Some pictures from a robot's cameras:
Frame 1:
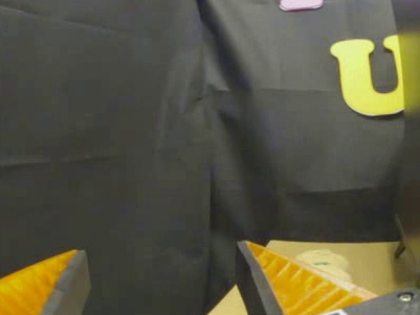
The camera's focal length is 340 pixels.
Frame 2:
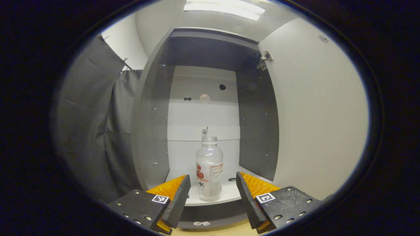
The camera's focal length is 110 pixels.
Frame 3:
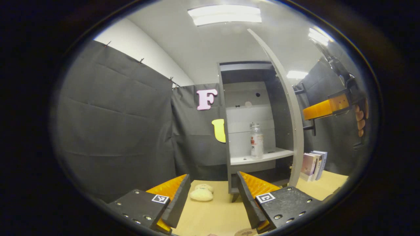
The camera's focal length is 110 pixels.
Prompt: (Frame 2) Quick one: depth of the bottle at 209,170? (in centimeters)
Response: 20

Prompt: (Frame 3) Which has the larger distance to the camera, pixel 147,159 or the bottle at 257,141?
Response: pixel 147,159

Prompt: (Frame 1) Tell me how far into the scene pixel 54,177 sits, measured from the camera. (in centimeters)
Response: 81

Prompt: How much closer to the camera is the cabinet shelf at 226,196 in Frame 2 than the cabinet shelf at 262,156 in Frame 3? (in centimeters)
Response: 27

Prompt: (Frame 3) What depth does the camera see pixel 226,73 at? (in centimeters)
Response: 70

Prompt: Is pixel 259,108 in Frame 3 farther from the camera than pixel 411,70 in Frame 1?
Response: Yes

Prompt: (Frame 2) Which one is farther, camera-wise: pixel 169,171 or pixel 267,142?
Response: pixel 169,171

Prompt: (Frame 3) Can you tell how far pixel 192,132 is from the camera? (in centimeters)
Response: 130

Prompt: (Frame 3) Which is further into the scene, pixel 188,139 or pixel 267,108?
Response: pixel 188,139

